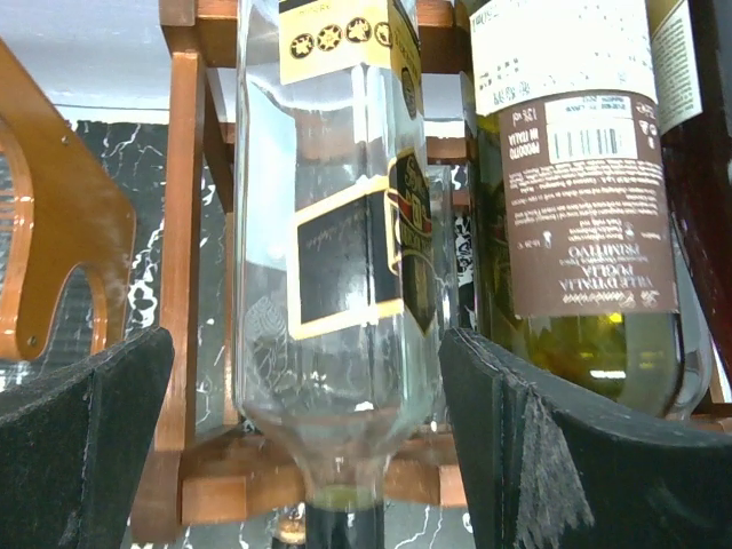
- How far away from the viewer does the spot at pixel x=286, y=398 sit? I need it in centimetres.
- 16 cm
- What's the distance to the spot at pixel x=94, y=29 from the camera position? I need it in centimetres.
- 40 cm
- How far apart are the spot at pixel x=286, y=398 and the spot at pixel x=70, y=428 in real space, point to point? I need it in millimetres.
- 81 mm
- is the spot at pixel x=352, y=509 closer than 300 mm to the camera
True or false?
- true
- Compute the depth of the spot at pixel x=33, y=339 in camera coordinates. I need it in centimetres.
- 27 cm
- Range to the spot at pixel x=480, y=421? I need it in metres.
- 0.12 m
